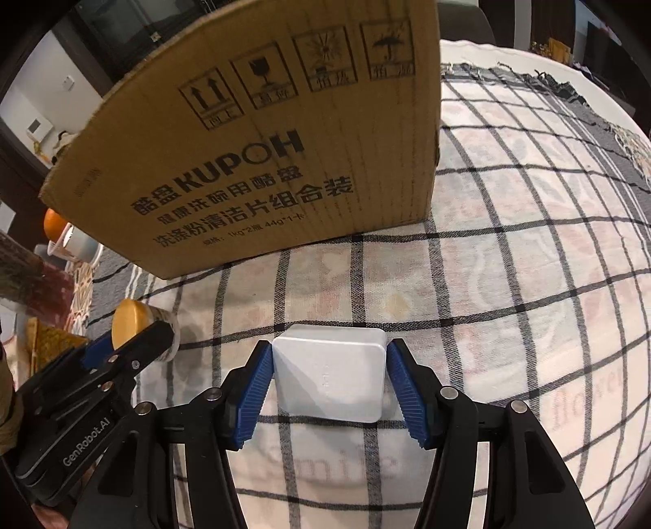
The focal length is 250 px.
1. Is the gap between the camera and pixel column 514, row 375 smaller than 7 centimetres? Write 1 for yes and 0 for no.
0
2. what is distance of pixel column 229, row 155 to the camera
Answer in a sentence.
It's about 9.2 centimetres away.
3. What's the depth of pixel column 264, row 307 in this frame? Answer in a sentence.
That's 16.7 centimetres.
